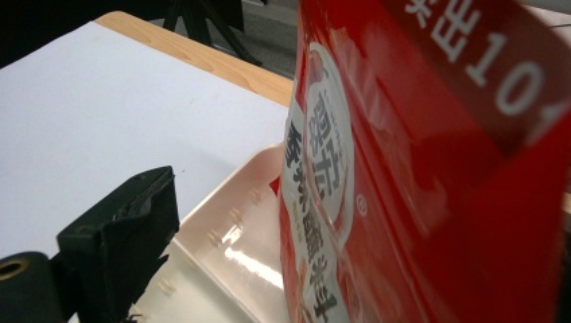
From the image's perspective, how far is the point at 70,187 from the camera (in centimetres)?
29.3

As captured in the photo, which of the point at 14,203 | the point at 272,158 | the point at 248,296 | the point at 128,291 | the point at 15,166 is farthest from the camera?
the point at 15,166

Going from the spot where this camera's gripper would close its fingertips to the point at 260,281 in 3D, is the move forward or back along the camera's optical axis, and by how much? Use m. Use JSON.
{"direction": "forward", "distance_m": 0.116}

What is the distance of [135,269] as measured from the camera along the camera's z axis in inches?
2.79

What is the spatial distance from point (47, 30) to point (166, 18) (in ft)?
1.613

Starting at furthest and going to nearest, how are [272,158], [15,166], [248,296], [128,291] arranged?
1. [15,166]
2. [272,158]
3. [248,296]
4. [128,291]

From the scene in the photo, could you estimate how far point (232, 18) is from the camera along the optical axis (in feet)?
4.316

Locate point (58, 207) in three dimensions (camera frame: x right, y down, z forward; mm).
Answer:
(-219, 45, 281)

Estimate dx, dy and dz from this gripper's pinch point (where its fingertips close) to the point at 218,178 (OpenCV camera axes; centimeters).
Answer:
(-7.5, 1.1, 17.9)

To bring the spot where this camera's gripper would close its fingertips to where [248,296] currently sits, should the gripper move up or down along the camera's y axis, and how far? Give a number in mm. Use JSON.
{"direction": "down", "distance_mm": 97}

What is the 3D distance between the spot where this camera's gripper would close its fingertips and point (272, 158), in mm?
141

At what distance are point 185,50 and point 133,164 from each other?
229mm

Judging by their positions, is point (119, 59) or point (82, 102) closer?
point (82, 102)

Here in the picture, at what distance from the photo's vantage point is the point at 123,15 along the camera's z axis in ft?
1.719

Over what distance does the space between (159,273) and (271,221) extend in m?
0.097

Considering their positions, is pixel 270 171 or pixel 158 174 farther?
pixel 270 171

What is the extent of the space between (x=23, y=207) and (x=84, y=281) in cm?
30.9

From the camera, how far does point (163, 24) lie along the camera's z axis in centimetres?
132.4

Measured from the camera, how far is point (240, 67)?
422mm

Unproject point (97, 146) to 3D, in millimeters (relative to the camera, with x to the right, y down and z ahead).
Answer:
(-208, -17, 323)

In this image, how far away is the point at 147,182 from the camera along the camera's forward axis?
7.9cm

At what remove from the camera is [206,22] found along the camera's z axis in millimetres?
1415

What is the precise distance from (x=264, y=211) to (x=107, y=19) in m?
0.492

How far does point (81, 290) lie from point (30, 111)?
1.372 feet

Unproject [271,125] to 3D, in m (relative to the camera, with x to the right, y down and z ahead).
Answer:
(-0.015, -0.040, 0.329)

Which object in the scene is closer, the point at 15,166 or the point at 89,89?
the point at 15,166

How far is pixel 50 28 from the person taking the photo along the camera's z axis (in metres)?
0.968
